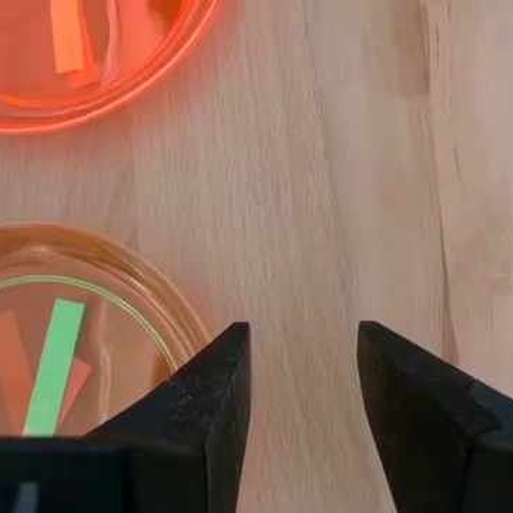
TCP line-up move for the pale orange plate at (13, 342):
103 millimetres left, 32 millimetres down
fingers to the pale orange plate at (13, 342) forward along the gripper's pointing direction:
53 millimetres
